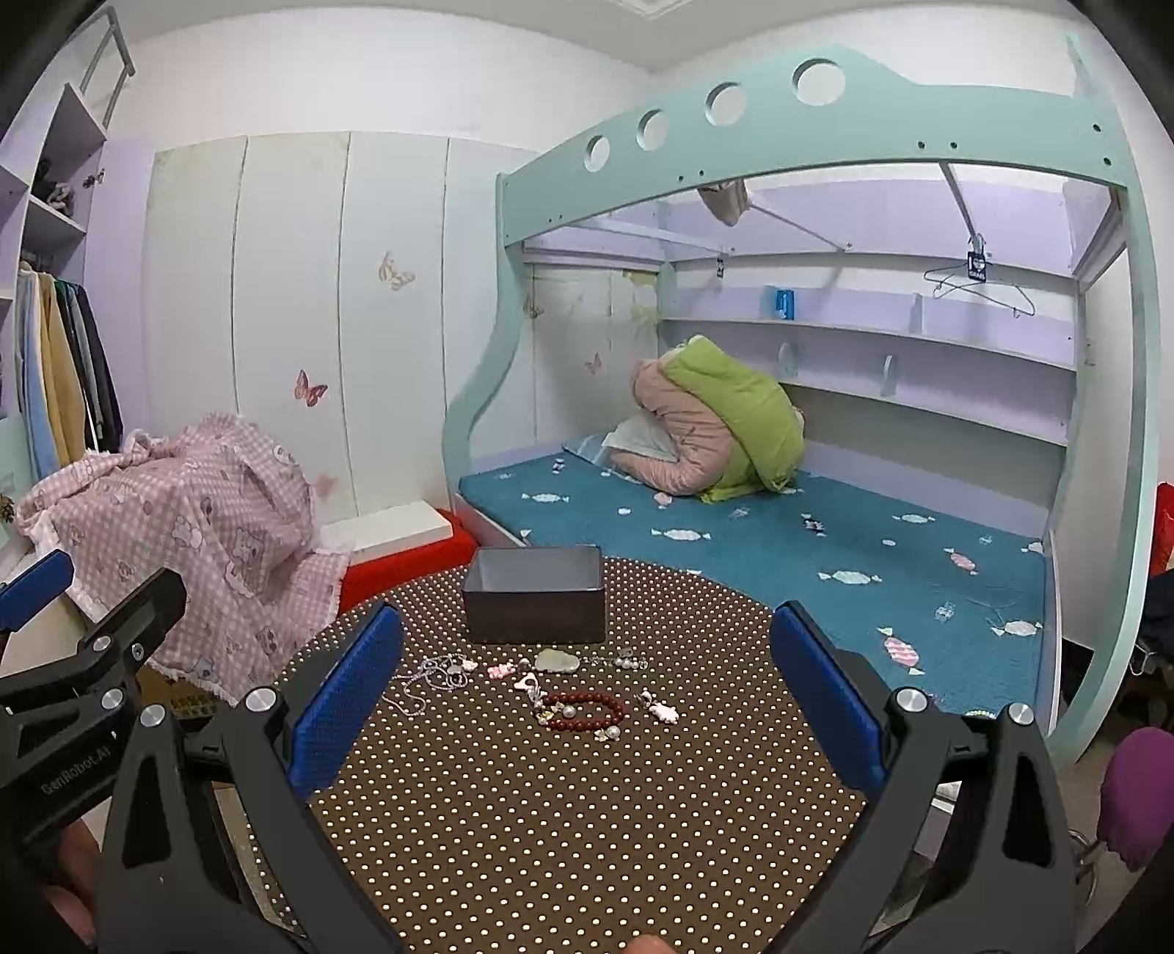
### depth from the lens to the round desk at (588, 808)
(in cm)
Its depth is about 26.1 cm.

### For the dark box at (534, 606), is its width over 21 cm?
no

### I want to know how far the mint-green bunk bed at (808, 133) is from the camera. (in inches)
It's roughly 23.7 in from the lens.

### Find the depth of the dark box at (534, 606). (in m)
0.435 m, roughly.

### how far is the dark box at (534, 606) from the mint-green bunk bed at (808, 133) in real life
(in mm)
That's roughly 938 mm.

